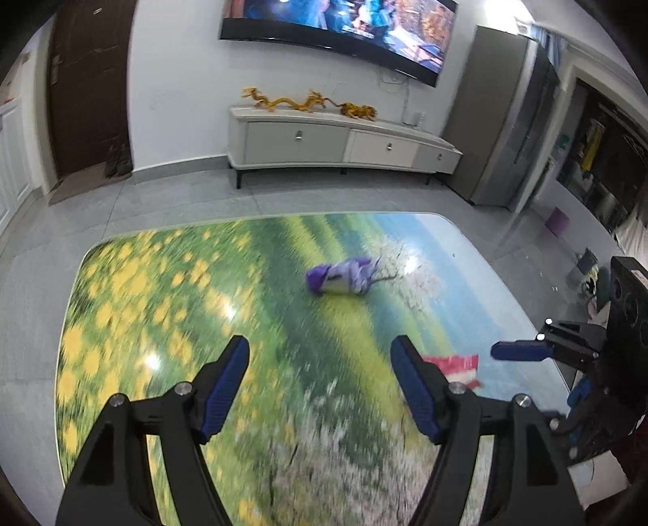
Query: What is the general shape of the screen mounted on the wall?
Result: Rectangular
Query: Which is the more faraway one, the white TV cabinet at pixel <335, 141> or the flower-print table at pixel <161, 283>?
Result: The white TV cabinet.
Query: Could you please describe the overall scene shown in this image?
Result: Black gripper arms with blue pads extend over a table printed with yellow flowers, greenery and blue sky, on which a purple and white item and a red and white item are lying. Behind the table is a room with grey floor tiles, a low media cabinet beneath a wall-mounted screen, a tall grey appliance and a dark brown door.
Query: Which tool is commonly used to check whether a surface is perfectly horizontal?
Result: A spirit level
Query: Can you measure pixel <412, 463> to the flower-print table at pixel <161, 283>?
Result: Roughly 27.6 cm.
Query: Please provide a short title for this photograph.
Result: Robot Grippers Above a Floral Tabletop
